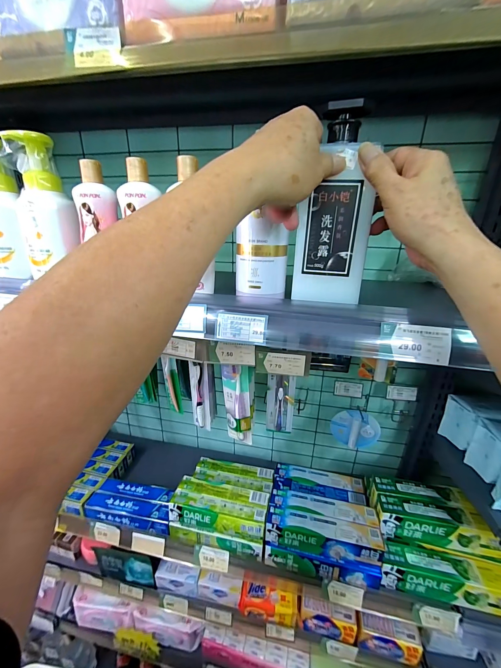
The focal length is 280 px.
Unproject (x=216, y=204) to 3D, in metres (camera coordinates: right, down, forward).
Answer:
(-0.021, -0.081, 0.174)

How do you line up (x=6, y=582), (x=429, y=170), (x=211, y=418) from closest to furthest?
(x=6, y=582), (x=429, y=170), (x=211, y=418)

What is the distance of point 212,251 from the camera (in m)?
0.185

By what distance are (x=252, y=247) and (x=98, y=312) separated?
0.766ft

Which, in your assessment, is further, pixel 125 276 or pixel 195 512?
pixel 195 512

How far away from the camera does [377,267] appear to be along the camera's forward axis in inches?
22.19

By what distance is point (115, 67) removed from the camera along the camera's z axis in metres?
0.314

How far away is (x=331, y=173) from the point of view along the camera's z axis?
0.277 m

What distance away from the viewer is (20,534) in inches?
4.83

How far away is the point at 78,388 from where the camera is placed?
129 millimetres

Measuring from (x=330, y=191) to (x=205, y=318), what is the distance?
0.198 meters

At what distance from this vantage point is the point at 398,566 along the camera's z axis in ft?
1.567

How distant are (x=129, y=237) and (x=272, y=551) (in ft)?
1.934

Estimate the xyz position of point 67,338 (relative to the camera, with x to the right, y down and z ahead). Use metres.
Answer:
(-0.083, 0.002, 0.125)

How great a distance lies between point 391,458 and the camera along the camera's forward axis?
27.91 inches

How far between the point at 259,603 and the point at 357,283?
0.689 m

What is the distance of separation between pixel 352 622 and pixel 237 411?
495 mm

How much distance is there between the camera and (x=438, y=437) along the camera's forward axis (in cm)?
58.4

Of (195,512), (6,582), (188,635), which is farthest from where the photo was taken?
(188,635)

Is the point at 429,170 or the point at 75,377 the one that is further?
the point at 429,170

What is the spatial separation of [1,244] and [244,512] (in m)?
0.607

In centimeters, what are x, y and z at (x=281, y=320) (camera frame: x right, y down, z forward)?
(4.0, -1.7, 35.9)
